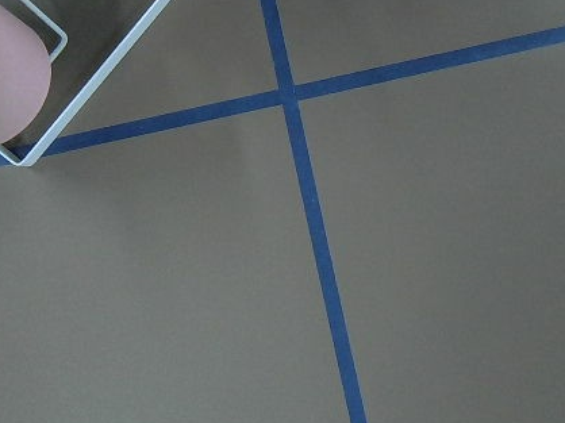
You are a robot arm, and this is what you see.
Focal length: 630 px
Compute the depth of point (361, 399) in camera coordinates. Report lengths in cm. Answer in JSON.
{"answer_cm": 39.2}
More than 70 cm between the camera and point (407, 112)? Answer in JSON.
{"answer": false}
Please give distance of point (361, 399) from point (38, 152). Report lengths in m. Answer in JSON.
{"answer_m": 0.253}
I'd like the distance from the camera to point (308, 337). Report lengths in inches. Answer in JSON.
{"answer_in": 15.5}
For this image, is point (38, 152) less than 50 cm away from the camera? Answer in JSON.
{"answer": true}
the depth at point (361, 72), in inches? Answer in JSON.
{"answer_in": 15.3}
